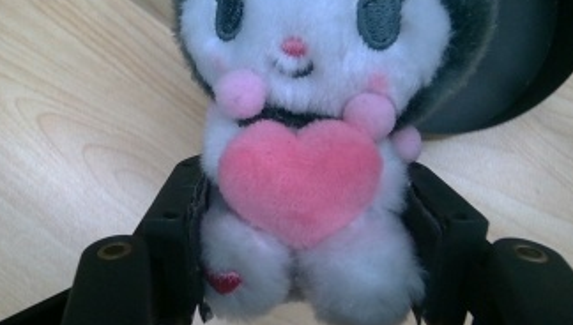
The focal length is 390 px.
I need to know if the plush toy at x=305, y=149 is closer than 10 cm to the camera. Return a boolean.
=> true
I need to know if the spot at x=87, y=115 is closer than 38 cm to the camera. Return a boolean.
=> true
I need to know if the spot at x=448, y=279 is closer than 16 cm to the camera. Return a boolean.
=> true
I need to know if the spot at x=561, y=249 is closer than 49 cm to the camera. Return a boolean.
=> true
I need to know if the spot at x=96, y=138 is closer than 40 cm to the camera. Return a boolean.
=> true
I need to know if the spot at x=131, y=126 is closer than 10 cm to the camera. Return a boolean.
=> false
